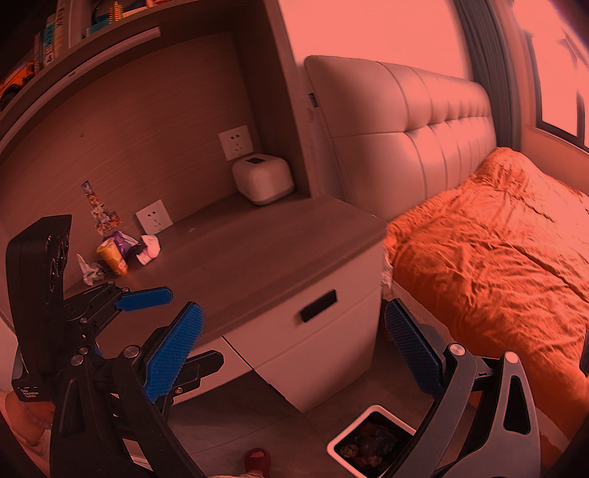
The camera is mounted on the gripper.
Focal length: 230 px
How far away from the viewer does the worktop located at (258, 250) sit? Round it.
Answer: Roughly 15 inches
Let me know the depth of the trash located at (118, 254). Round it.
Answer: Roughly 16 inches
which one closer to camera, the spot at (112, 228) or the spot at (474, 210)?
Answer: The spot at (112, 228)
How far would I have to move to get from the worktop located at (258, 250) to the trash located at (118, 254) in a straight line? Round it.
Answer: Roughly 14 inches
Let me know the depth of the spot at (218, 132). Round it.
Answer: Roughly 21 inches
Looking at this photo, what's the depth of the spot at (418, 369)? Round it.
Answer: Roughly 3 inches
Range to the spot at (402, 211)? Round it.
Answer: Roughly 28 inches
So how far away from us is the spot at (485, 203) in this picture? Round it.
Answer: Roughly 29 inches
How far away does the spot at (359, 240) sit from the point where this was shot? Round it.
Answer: Roughly 14 inches
